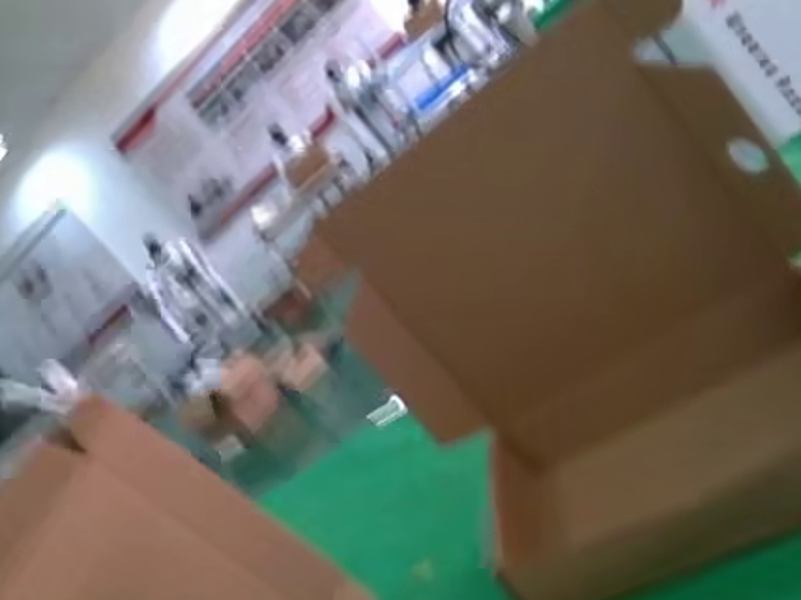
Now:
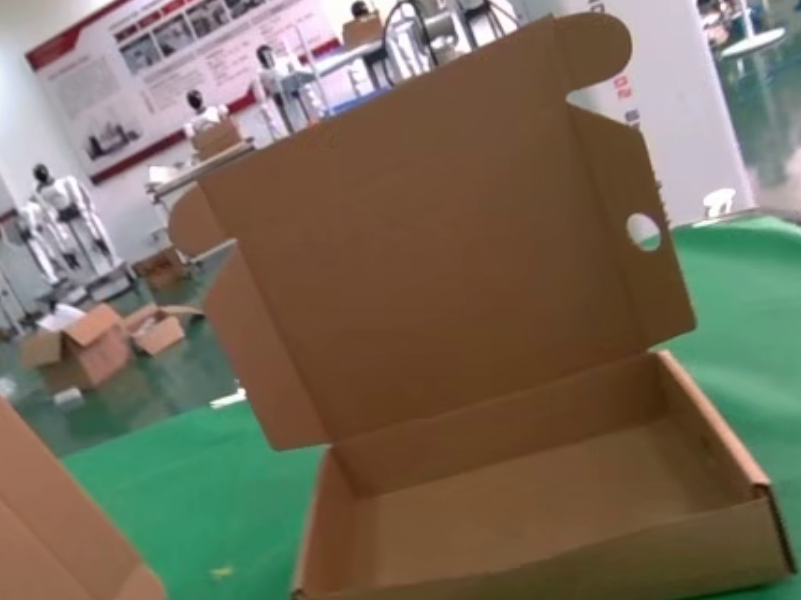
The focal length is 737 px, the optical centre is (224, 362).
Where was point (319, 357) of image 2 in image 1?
[462, 353]
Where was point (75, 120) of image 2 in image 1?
[171, 186]
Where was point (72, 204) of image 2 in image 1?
[186, 263]
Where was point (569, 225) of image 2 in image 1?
[671, 169]
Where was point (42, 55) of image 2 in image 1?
[127, 137]
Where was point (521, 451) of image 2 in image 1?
[686, 393]
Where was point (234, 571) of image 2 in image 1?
[433, 565]
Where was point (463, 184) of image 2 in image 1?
[555, 162]
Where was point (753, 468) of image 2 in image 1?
out of view
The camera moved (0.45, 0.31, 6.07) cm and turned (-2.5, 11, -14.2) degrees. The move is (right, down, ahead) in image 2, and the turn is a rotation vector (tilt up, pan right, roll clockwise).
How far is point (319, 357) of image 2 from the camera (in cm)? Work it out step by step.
Match in image 1: (462, 353)
Lens distortion: small
Corrected for the turn = (462, 353) rotated by (2.5, -11, 14.2) degrees = (314, 361)
Shift in x = 314 - 319 = -5 px, too small to triangulate
Depth by eye: about 54.2 cm
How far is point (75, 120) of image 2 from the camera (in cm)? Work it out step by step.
Match in image 1: (171, 186)
Lens distortion: small
Corrected for the turn = (171, 186) rotated by (2.5, -11, 14.2) degrees = (76, 121)
Shift in x = 76 - 75 = 1 px, too small to triangulate
Depth by eye: about 584.0 cm
